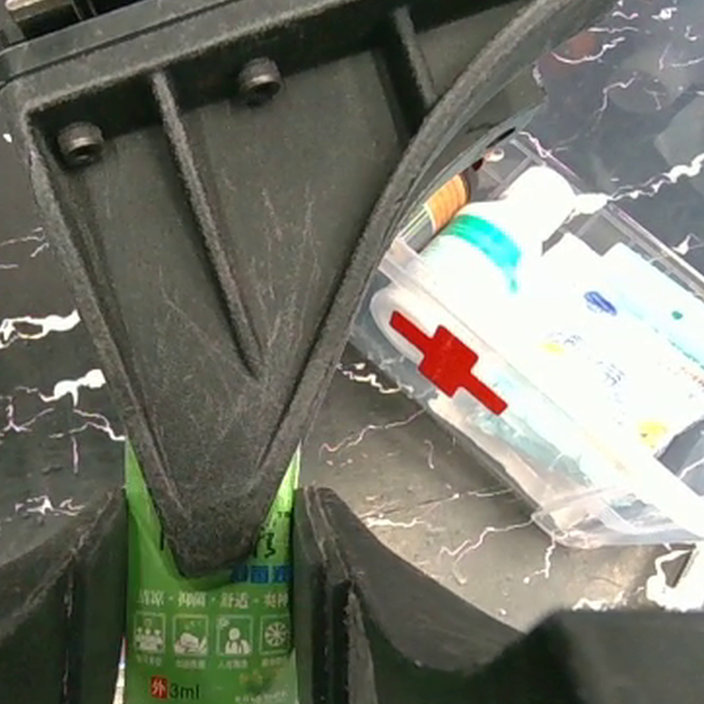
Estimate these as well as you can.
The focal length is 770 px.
- Pushing the white bottle at (487, 261) from its left side in the image, would it travel toward the edge or the middle of the photo?
= the edge
- For an observer way out past the small green pack at (214, 650) and the white bottle at (487, 261), facing the camera, which would be the background object, the small green pack at (214, 650) or the white bottle at (487, 261)?
= the small green pack
- Suppose the left side of the image were blacked out. Would the white bottle at (487, 261) be hidden?
= no
- Which side of the photo is the small green pack at (214, 650) not on, right or left?
= right
- Suppose you list the objects from nearest to farthest relative to the camera. Is the white bottle at (487, 261) listed later than the small green pack at (214, 650)?
= yes
